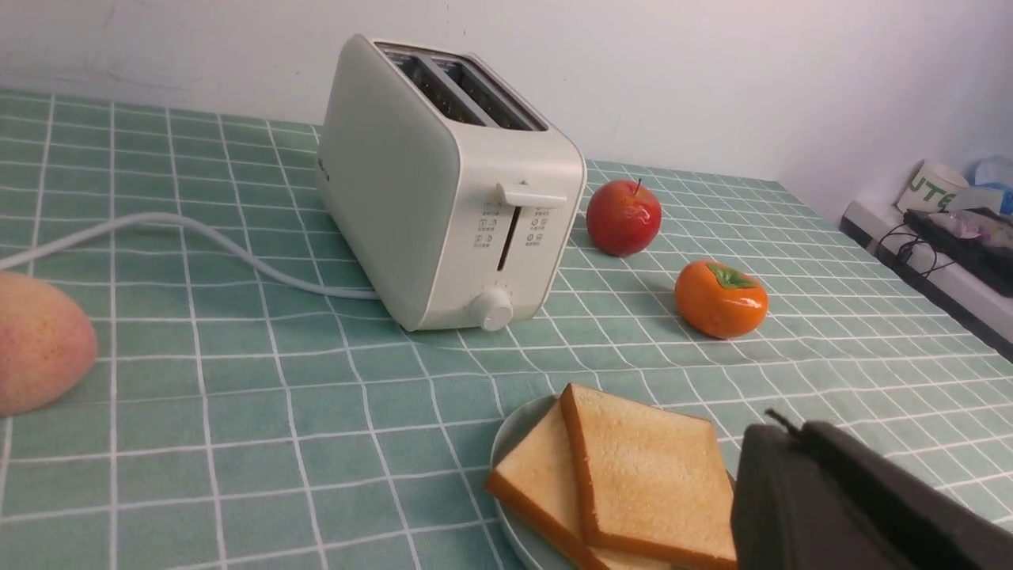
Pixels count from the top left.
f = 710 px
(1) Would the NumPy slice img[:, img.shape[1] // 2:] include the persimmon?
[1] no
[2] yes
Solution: 2
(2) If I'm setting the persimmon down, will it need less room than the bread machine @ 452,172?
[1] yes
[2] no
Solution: 1
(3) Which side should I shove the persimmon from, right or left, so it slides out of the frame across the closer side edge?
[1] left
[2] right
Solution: 1
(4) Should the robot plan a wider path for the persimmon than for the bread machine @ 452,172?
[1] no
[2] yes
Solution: 1
